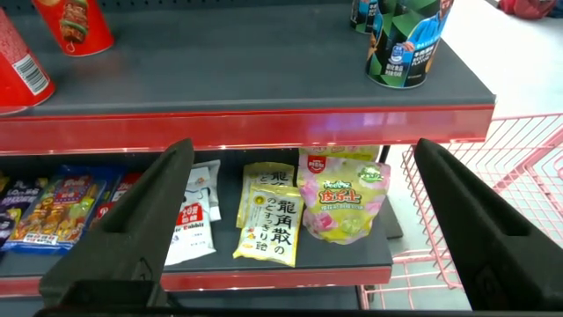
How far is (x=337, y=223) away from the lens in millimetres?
603

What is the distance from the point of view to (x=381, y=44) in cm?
29.0

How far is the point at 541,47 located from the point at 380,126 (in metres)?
3.063

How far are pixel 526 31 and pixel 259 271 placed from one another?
327.7cm

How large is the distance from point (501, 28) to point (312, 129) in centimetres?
322.6

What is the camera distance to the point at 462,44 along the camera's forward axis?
95.46 inches

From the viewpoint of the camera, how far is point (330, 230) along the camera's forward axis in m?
0.617

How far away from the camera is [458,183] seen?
3.79 inches

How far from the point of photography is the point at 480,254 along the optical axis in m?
0.083

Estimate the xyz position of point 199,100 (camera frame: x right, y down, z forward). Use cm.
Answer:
(-8.2, -6.0, 29.7)

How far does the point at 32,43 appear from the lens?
43.1cm

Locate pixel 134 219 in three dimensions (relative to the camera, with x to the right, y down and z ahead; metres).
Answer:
(-0.041, 0.017, 0.081)

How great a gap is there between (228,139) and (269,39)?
19.0cm

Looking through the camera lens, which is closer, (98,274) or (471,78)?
(98,274)

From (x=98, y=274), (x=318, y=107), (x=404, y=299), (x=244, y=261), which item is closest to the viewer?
(x=98, y=274)

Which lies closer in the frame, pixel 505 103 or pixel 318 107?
pixel 318 107

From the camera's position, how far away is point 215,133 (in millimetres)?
300

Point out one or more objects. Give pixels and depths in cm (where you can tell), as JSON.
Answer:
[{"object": "black-and-teal can", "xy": [406, 44], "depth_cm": 27.7}, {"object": "pink wire cart", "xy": [519, 202]}, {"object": "red can", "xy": [75, 22], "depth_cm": 36.6}]
